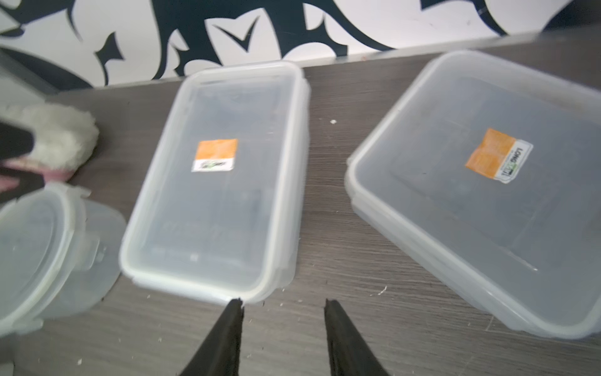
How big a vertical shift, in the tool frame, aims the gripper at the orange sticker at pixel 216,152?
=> 2.7 centimetres up
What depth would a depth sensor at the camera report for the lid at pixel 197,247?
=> 17.3 centimetres
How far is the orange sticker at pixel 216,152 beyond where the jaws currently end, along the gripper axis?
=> 13.4 centimetres
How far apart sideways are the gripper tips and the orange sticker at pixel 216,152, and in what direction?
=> 7.3 centimetres to the left
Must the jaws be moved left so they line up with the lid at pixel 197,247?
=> yes
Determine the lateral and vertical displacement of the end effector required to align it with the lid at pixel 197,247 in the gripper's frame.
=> 7.7 centimetres to the left; 2.9 centimetres down
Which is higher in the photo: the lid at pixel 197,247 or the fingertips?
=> the lid at pixel 197,247
